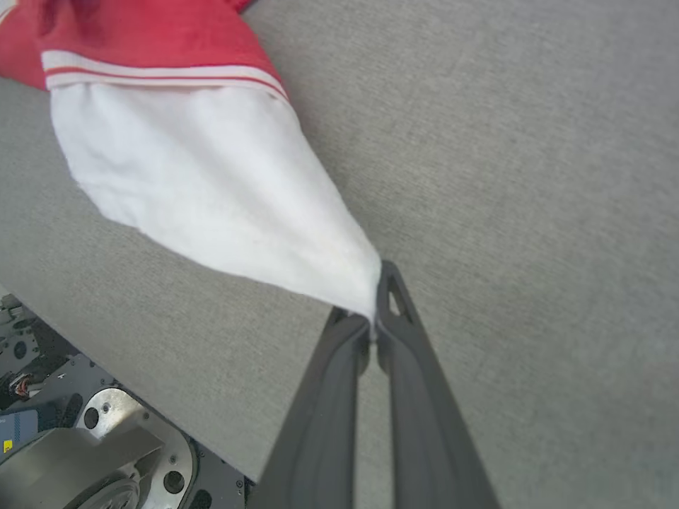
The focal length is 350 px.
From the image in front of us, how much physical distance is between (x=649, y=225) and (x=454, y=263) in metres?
0.10

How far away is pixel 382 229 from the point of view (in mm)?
180

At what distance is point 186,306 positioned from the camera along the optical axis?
212 mm

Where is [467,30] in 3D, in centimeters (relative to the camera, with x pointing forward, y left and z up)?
(18.0, -7.0, 12.3)

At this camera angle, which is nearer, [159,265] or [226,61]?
[226,61]

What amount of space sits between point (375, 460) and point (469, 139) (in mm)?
174

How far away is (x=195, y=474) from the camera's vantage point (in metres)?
0.44

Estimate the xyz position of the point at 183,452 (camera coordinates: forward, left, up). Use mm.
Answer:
(442, 193, -246)

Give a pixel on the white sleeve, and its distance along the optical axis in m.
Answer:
(201,177), 0.138 m

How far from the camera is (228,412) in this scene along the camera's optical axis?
0.20m

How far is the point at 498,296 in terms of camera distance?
0.16m

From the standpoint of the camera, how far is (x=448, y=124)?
176 millimetres

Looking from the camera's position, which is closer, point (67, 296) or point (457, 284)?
point (457, 284)

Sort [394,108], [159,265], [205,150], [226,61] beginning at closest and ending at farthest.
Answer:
[205,150] → [226,61] → [394,108] → [159,265]

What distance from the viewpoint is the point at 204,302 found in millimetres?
208

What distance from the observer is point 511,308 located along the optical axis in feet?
0.53

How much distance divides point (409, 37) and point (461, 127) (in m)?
0.06

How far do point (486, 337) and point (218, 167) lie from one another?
14.4 cm
